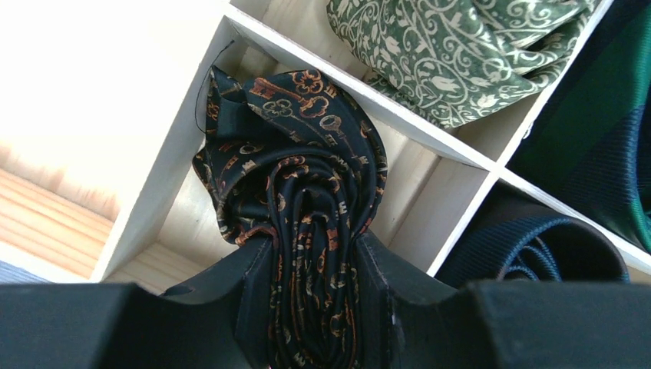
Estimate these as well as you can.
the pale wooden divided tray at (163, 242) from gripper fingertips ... 0.076 metres.
